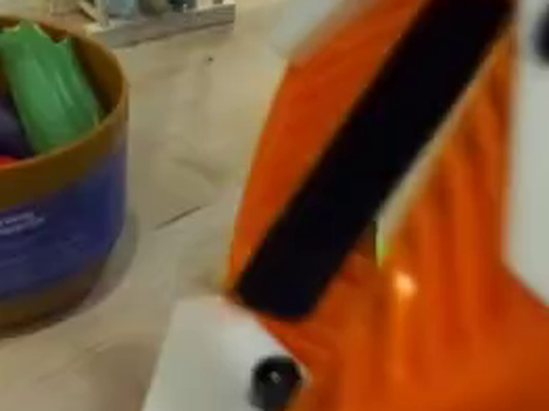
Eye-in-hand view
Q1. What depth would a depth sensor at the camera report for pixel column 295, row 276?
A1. Roughly 5.6 inches.

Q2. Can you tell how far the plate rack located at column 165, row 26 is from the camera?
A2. Depth: 24.1 inches.

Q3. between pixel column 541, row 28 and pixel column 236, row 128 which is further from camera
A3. Pixel column 236, row 128 is the more distant one.

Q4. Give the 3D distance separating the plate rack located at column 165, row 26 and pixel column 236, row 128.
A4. Roughly 5.6 inches.

